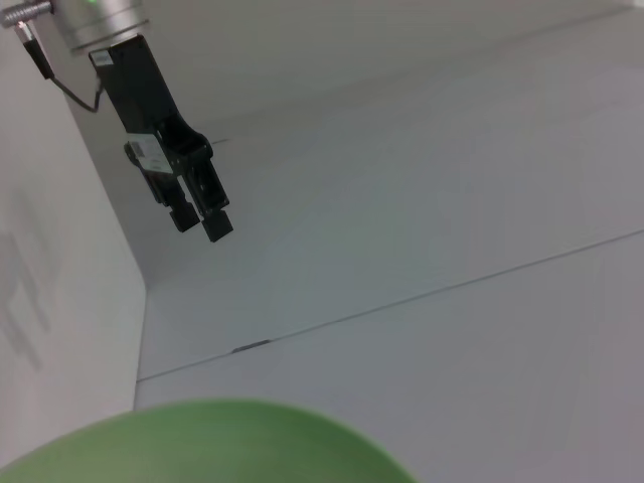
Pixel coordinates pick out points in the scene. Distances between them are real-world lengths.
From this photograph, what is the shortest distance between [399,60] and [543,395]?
34.21 inches

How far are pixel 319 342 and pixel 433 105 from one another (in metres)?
0.591

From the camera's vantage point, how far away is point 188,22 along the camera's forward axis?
1091mm

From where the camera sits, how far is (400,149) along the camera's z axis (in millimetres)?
940

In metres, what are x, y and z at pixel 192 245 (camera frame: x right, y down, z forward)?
(-0.183, 0.003, 0.818)

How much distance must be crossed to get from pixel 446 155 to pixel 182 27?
541 mm

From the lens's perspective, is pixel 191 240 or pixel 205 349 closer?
pixel 205 349

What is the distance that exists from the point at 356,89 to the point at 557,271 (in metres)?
0.687

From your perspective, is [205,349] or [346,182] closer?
[205,349]

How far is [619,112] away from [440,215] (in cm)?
34.4

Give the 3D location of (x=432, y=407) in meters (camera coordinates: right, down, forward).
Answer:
(0.090, 0.142, 0.531)

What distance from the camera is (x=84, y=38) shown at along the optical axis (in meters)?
0.392

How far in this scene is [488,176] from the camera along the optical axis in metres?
0.811

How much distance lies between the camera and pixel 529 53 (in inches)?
46.01

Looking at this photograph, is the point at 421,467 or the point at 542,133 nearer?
the point at 421,467

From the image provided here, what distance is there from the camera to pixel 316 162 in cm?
96.6

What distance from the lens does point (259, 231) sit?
2.691 feet

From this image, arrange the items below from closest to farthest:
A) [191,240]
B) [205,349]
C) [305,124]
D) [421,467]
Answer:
[421,467] → [205,349] → [191,240] → [305,124]

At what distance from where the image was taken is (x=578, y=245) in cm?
64.8

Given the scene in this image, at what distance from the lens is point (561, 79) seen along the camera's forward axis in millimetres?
1035

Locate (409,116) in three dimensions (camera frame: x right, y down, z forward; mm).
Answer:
(138, -218, 1048)

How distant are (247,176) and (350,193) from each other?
19.8 centimetres

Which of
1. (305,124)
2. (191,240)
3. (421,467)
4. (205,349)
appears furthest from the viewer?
(305,124)
